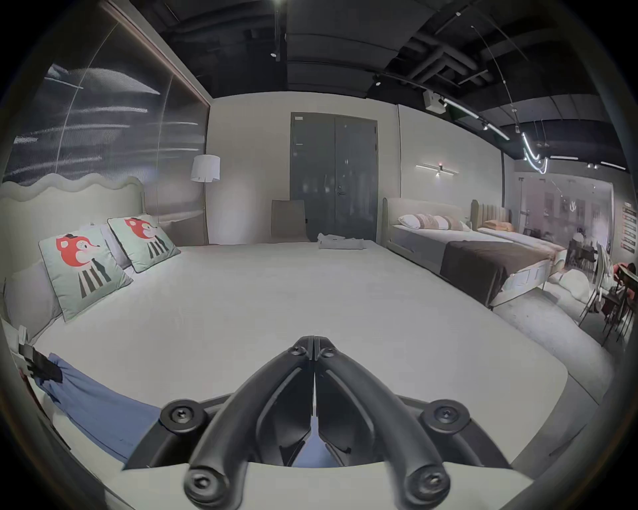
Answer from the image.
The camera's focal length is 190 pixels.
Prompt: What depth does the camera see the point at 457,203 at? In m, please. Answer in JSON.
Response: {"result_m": 3.13}

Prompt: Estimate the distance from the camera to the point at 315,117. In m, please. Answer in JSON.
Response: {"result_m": 2.47}

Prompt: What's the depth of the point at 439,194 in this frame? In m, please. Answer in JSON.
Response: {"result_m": 3.04}

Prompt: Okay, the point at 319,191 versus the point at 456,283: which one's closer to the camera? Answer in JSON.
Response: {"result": "point at 456,283"}

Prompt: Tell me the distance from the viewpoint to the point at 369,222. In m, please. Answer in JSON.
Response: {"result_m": 3.07}

